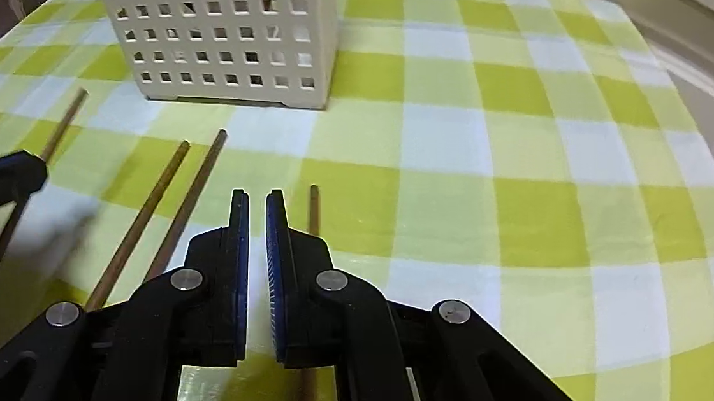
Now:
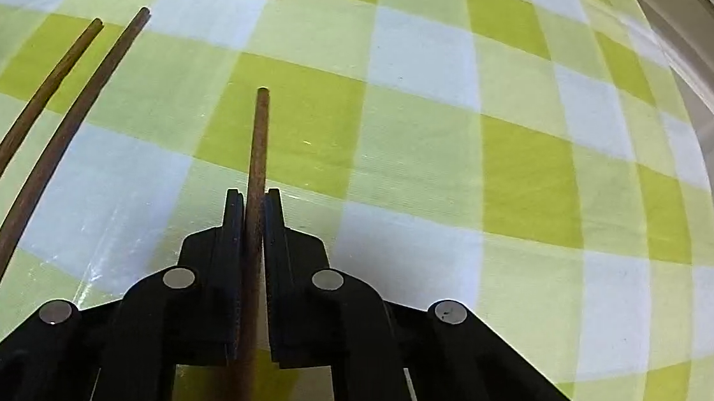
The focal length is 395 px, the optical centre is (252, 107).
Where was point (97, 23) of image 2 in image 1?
[185, 144]
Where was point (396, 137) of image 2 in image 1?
[426, 207]
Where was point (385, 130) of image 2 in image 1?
[417, 203]
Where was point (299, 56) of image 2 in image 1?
[347, 156]
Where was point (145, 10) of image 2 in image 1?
[223, 131]
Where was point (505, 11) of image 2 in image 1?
[511, 83]
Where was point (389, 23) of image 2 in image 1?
[414, 116]
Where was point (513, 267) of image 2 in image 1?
[528, 289]
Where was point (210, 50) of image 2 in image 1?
[279, 159]
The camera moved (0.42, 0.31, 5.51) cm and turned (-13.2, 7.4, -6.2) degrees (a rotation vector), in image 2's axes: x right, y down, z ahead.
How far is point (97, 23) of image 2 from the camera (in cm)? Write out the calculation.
Match in image 1: (185, 144)
Lens distortion: too large to triangulate
Depth by eye ≈ 18.5 cm
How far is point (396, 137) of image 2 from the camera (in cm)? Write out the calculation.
Match in image 1: (426, 207)
Lens distortion: too large to triangulate
Depth by eye ≈ 15.1 cm
